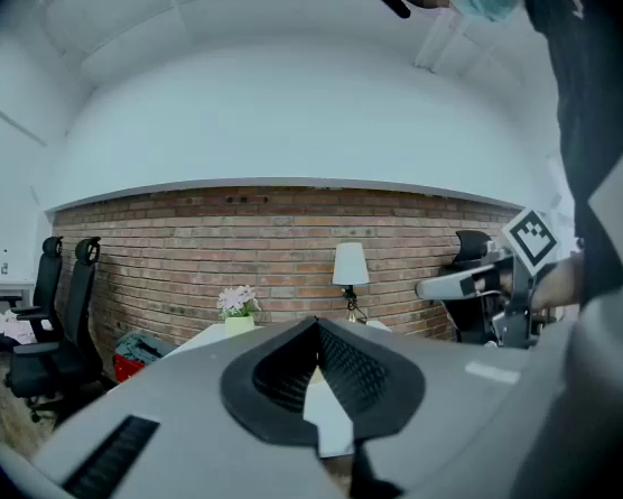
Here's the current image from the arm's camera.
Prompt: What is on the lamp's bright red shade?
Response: The lampshade is white, not red.

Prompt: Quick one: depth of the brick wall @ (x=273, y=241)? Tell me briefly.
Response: Close to 822 millimetres.

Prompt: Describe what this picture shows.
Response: A wide-angle view past a gripper's dark jaws shows a room with a brick wall, a lamp, a potted flower, black office chairs, and part of a person at the right beside a device with a black-and-white square marker.

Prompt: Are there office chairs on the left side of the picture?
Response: Yes, black ones.

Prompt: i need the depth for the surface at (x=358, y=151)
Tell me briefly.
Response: I'd estimate 750 millimetres.

